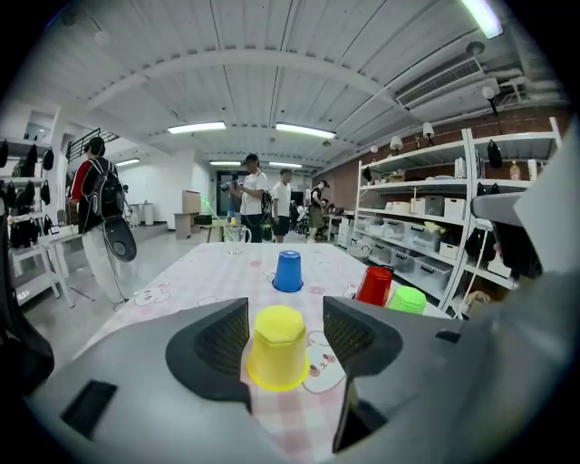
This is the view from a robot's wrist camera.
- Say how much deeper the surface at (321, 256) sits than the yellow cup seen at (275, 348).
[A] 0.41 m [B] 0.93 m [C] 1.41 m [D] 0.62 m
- A
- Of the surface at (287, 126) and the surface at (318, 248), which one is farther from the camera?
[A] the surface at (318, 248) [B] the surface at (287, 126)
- B
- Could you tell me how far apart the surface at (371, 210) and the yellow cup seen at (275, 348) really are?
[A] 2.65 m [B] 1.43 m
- A
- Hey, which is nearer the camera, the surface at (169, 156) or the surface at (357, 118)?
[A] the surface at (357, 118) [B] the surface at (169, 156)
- A
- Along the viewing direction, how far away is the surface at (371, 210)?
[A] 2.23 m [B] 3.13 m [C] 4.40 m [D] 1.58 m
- A
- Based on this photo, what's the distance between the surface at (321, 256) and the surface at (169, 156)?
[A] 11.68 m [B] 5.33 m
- B
